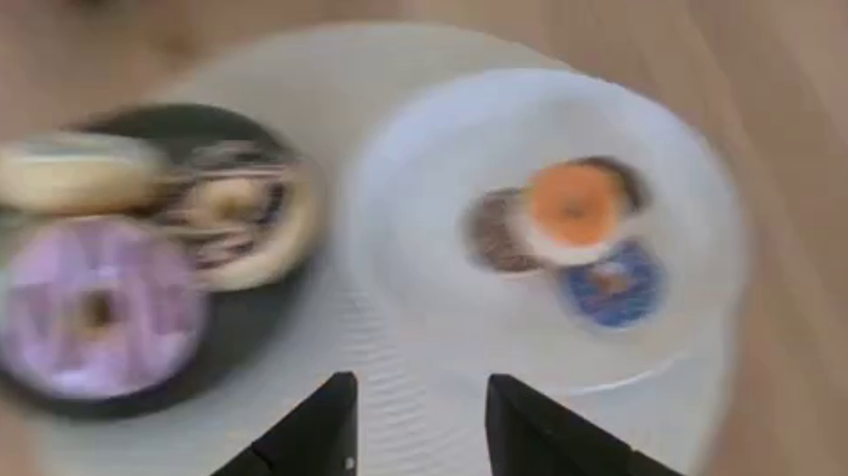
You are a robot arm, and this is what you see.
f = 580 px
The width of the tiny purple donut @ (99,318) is 8.9 cm.
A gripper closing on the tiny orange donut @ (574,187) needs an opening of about 4.1 cm.
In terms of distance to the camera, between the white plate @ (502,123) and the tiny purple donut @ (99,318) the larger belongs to the white plate.
